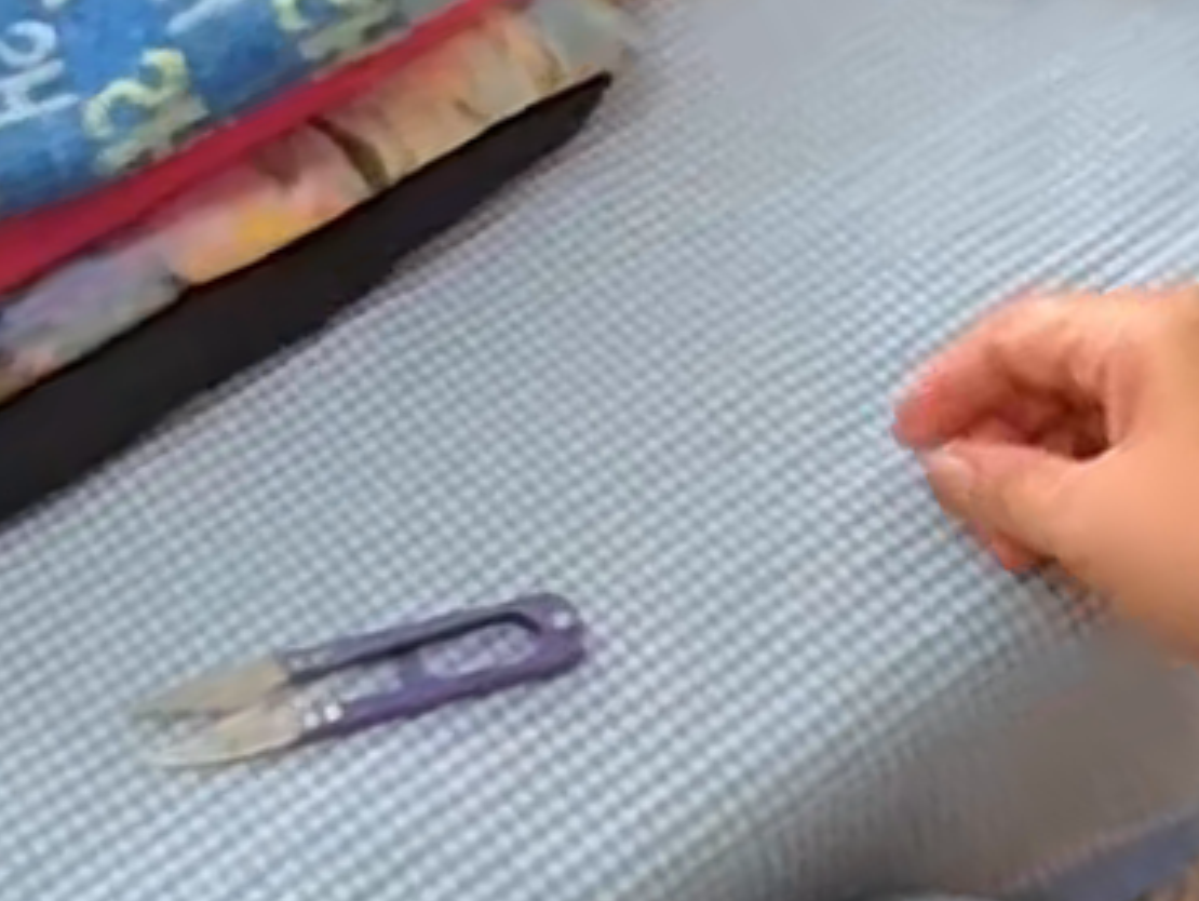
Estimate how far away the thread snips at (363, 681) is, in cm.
49.4
